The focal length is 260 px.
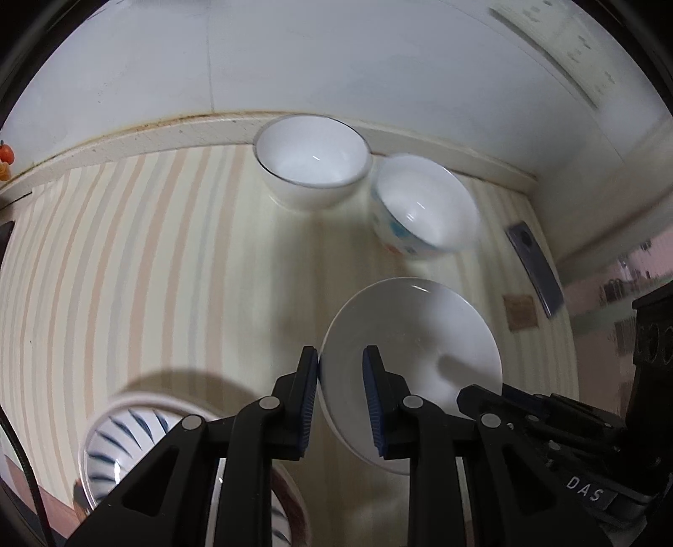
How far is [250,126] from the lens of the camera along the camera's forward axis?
25.8 cm

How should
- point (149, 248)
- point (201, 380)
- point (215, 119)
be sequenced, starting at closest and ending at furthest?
point (201, 380) < point (149, 248) < point (215, 119)

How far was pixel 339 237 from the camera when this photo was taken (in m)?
0.26

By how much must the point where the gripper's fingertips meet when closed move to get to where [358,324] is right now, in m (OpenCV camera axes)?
(0.012, -0.014, 0.004)

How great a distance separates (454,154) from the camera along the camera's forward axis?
0.31 m

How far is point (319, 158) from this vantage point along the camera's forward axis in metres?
0.27

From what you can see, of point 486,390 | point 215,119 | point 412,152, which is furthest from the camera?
point 412,152

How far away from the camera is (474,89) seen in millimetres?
208

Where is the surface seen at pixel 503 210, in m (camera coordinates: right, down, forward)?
(0.289, -0.130, 0.365)

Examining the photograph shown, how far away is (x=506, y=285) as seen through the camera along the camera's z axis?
30.1cm

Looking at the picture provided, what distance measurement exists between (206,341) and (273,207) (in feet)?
0.50

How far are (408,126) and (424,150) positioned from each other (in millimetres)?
43

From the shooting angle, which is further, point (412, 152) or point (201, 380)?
point (412, 152)

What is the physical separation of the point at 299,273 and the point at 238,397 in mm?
123

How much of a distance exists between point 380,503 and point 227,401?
16.7 cm

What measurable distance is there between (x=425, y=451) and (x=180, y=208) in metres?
0.29

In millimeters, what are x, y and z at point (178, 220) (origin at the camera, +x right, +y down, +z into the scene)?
(-167, -68, 228)

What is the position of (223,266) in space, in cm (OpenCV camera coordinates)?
(-10.5, -1.7, 22.3)

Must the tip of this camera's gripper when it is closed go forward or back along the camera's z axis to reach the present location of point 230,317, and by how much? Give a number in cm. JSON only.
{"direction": "forward", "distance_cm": 7.7}

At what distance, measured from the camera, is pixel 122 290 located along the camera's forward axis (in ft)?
0.61

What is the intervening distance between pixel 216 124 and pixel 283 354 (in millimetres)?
276

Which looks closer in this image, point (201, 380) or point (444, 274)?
point (201, 380)

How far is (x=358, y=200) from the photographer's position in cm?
28.7

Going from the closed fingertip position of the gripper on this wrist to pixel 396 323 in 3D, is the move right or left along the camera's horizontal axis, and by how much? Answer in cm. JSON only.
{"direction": "right", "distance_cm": 3.5}

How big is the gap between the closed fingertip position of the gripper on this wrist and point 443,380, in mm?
71

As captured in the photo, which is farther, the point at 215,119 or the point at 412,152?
the point at 412,152

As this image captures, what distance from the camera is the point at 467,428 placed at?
0.06 metres
